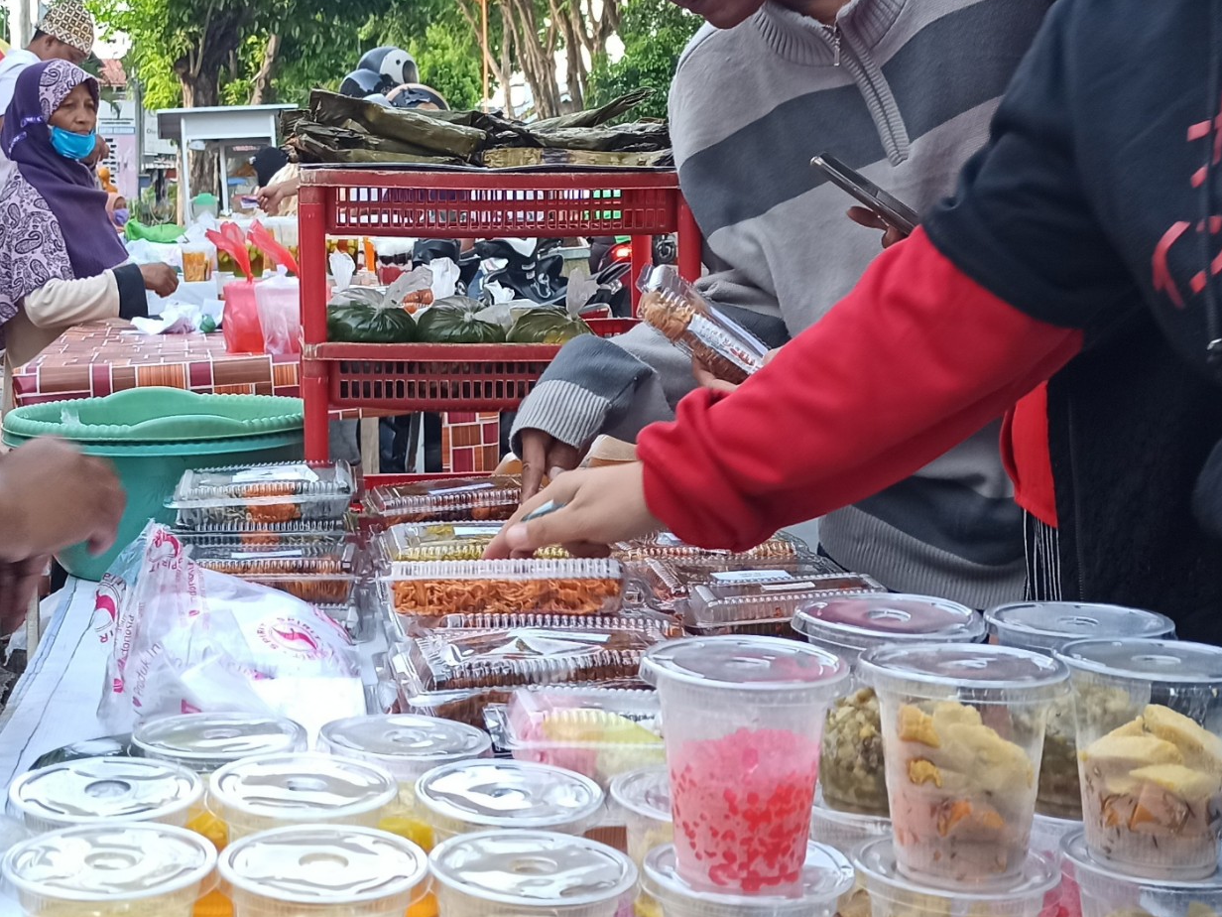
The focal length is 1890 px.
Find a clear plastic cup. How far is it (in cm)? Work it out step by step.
Pixel: (745, 753)
Endpoints: (742, 892), (745, 637)
Size in pixels = √((745 − 742)² + (892 − 637)²) = 255 px
Physical size ≈ 11.2 cm
Distance from the camera = focal length × physical size / size in pixels = 1890 × 11.2 / 255 = 83.0 cm
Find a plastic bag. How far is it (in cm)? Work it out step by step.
Pixel: (204, 637)
Endpoints: (102, 619), (358, 664)
Size in pixels = √((358 − 102)² + (664 − 619)²) = 260 px
Physical size ≈ 16.4 cm
Distance from the camera = focal length × physical size / size in pixels = 1890 × 16.4 / 260 = 119.2 cm
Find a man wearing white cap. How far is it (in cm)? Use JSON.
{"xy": [792, 86], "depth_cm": 148.2}
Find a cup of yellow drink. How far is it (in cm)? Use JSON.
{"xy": [206, 761], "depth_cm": 98.7}
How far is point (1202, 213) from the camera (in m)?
0.849
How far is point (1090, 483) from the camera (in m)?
1.088
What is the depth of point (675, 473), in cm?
107.5
